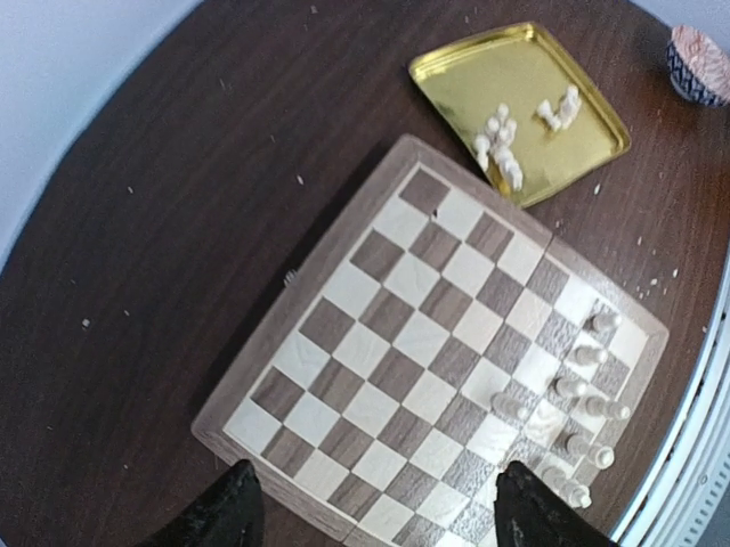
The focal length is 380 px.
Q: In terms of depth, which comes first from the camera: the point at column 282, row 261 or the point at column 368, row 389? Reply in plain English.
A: Pretty sure it's the point at column 368, row 389.
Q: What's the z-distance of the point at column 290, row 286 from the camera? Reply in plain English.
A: The camera is 0.271 meters from the point at column 290, row 286.
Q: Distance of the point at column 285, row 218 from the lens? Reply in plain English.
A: That's 0.312 meters.
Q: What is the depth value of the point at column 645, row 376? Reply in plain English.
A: The depth is 0.259 meters.
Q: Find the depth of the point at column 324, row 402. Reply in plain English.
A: Somewhere near 0.259 meters.
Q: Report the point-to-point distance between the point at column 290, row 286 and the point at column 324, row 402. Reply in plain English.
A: About 0.086 meters apart.
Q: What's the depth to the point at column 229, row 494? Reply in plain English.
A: I'd say 0.074 meters.
